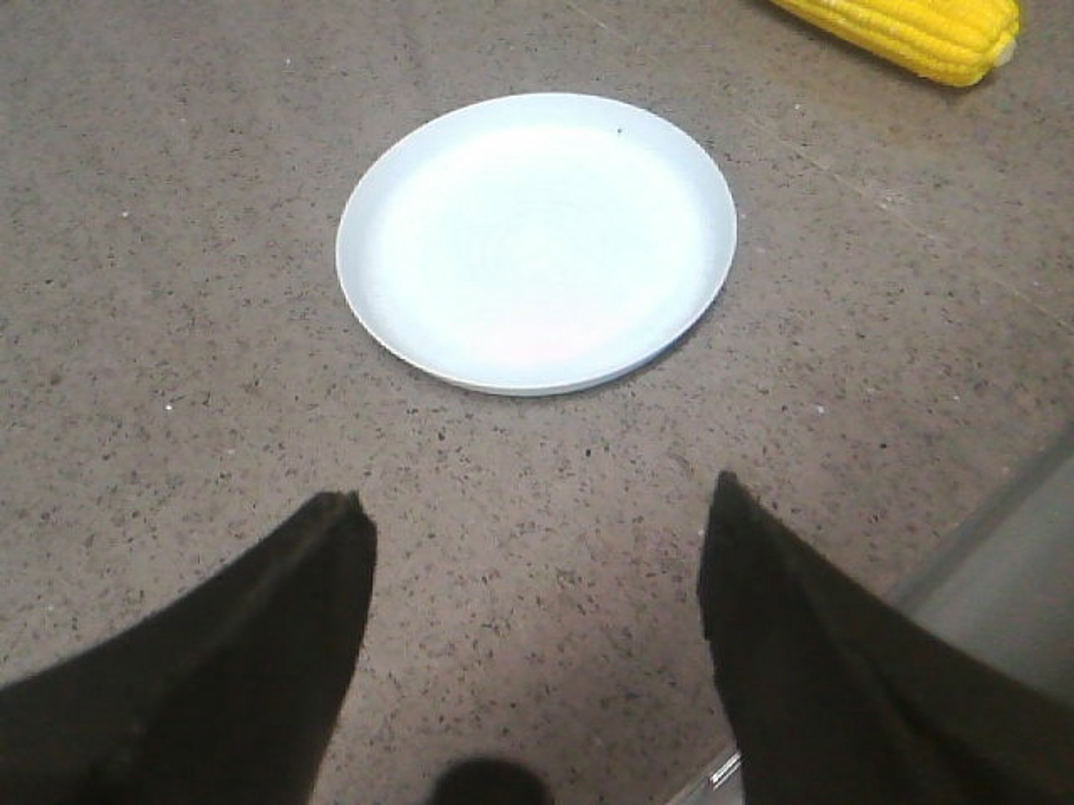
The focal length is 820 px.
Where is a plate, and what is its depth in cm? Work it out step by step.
Pixel: (534, 242)
Opposite edges: (337, 266), (736, 222)
Apparent size = sqrt((736 - 337)**2 + (266 - 222)**2) = 401 px
Physical size ~ 18.1 cm
Distance = focal length * physical size / apparent size = 820 * 18.1 / 401 = 37.0 cm
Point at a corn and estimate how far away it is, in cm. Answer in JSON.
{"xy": [948, 41], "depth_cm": 41.3}
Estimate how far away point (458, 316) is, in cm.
37.0
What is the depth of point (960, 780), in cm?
6.3
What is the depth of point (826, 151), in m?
0.409
